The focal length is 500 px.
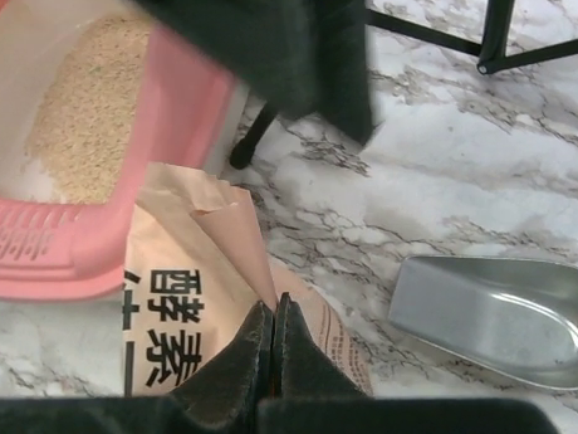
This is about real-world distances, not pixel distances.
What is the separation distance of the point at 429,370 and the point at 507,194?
151 mm

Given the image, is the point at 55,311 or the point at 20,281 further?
the point at 55,311

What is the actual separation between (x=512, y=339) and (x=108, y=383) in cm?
29.7

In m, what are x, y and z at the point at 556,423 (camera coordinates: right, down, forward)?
(0.167, 0.129, 0.296)

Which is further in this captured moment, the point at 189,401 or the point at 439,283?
the point at 439,283

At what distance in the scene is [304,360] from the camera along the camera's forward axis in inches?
3.78

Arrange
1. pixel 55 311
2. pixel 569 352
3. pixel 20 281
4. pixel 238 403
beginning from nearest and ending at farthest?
pixel 238 403
pixel 569 352
pixel 20 281
pixel 55 311

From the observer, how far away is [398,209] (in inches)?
15.43

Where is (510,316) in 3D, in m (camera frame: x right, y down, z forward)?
(0.153, 0.068, 0.332)

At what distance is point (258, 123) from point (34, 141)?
0.262 metres

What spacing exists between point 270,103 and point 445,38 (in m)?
0.275

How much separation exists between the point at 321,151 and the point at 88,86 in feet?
0.860

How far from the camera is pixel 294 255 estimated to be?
0.392 m

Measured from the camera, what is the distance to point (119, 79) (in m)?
0.512

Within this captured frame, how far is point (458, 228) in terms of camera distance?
0.374m

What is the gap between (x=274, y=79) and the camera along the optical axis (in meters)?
0.166

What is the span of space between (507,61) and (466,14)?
11.6 cm

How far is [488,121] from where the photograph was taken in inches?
16.29

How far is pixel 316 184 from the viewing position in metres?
0.420

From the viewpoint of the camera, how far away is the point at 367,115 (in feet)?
0.666

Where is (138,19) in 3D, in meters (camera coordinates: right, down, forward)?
(-0.163, -0.214, 0.552)

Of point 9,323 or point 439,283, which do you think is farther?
point 9,323

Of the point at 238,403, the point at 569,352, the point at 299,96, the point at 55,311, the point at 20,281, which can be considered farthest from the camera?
the point at 55,311
